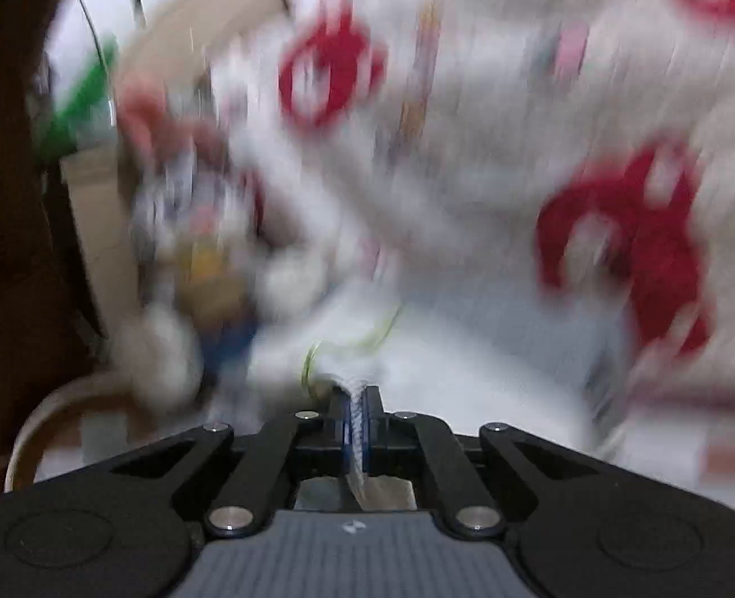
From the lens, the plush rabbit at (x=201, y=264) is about 54.3 centimeters away.
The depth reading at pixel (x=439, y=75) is 47.1 centimeters.
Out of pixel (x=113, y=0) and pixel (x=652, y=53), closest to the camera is pixel (x=652, y=53).
